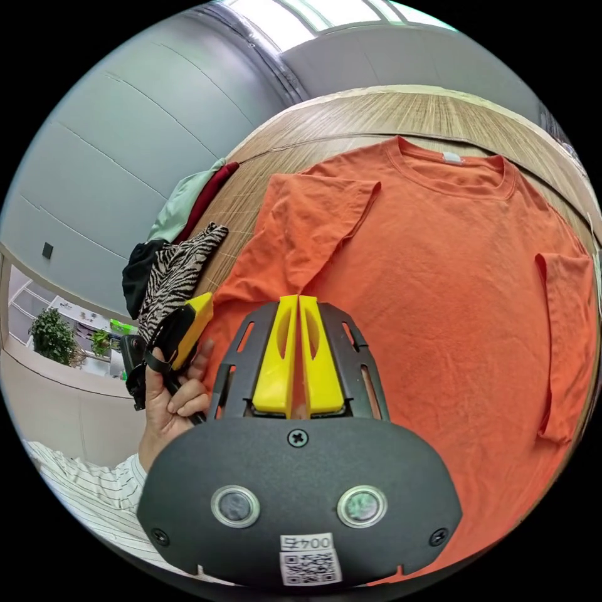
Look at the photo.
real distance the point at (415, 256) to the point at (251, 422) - 7.2 inches
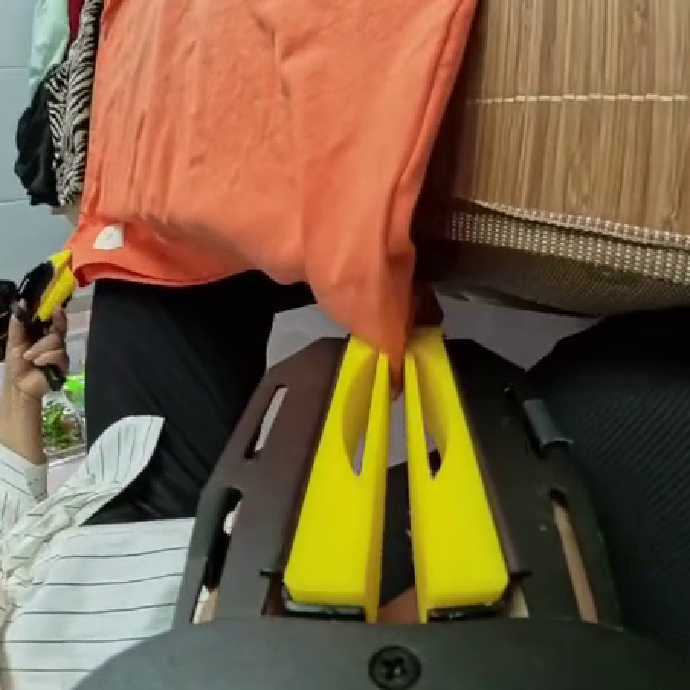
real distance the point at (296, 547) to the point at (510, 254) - 4.0 inches
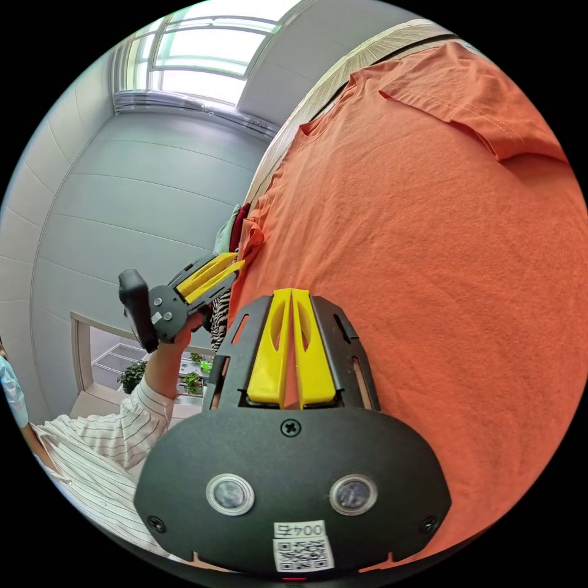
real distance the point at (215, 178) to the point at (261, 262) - 71.2 inches
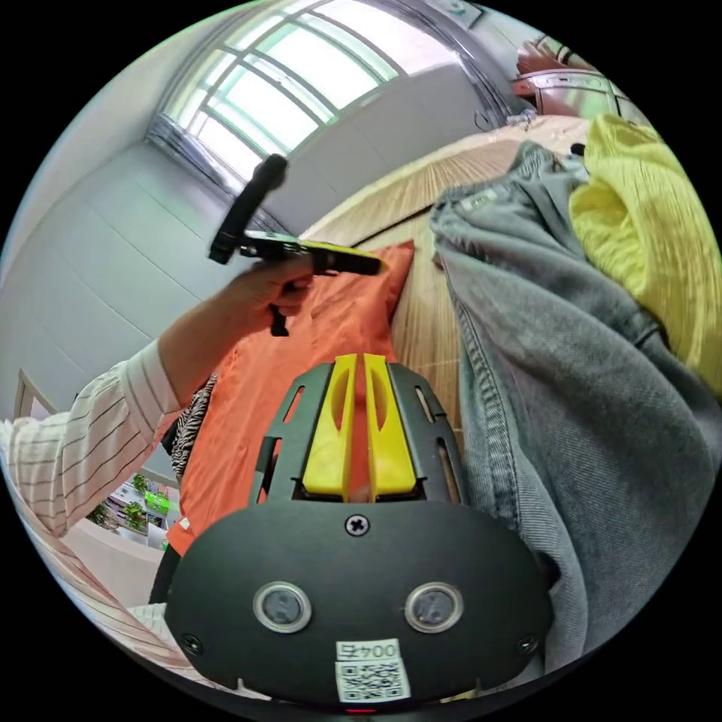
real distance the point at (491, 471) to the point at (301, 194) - 88.6 inches
